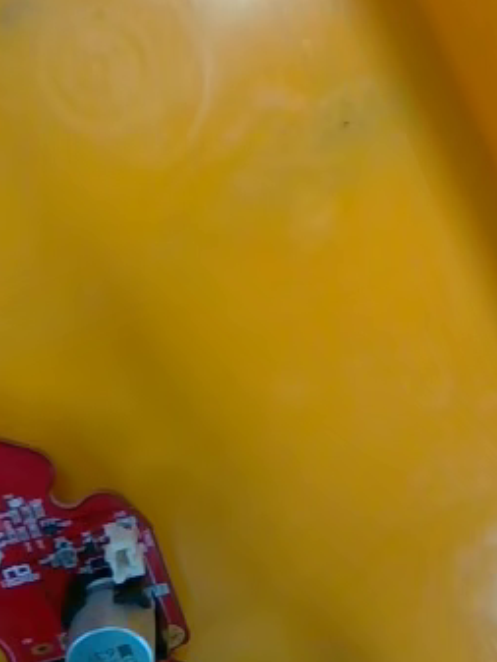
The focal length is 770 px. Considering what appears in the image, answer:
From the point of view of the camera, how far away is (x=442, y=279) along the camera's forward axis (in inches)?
5.88

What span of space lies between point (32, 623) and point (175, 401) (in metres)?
0.053

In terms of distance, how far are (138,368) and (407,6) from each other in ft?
0.267

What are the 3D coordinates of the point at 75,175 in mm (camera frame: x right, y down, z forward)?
(-31, -28, 140)

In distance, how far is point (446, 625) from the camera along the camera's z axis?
166 millimetres

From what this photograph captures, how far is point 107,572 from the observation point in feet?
0.479

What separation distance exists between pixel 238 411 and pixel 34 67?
7.3 centimetres

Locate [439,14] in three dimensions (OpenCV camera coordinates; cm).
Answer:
(3.3, -5.4, 13.5)

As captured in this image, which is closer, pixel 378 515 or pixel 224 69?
pixel 224 69

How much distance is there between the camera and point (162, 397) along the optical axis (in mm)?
150

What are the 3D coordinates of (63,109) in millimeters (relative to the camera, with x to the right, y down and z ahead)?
(-33, -39, 138)

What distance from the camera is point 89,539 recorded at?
0.145 metres

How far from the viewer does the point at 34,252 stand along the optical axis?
0.143 m

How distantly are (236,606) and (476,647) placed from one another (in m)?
0.054

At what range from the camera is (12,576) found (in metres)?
0.146

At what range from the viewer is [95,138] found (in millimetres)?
139

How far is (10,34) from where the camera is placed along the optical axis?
0.134m

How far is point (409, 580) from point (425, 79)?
10.1 centimetres

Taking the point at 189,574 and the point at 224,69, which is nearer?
the point at 224,69
